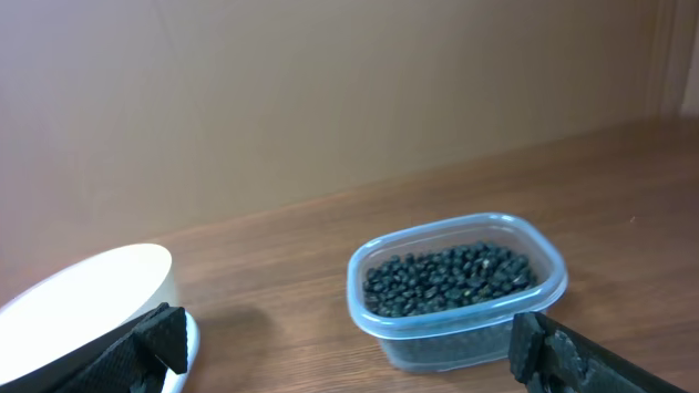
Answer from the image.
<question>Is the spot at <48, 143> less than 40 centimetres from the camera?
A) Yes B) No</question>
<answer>B) No</answer>
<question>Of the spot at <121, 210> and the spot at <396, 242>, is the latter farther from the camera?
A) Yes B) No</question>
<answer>B) No</answer>
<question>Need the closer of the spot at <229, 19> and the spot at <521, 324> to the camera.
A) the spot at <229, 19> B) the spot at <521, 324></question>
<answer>B) the spot at <521, 324></answer>
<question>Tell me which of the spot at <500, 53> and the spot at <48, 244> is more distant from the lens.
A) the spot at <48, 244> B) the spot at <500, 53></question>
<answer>A) the spot at <48, 244></answer>
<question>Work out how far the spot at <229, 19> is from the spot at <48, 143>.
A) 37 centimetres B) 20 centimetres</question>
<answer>A) 37 centimetres</answer>
